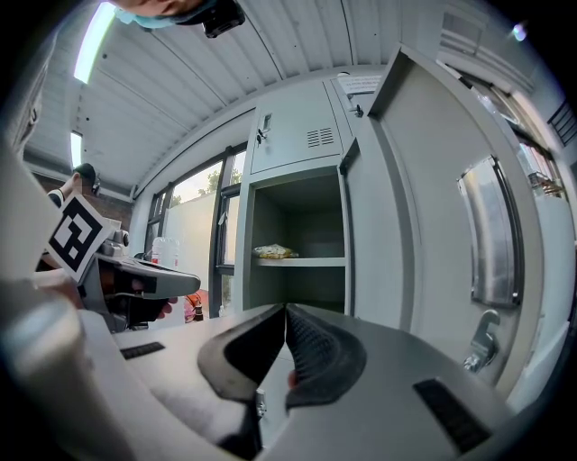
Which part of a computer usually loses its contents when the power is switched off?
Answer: RAM
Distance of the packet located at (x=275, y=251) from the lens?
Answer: 34.8 cm
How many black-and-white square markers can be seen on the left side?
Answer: One
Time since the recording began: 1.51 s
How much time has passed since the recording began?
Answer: 1.51 s
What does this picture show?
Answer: A fisheye view past a gripper's dark jaws towards a grey metal locker with open compartments, in a room with windows and a ribbed white ceiling.
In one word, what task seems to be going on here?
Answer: Storing
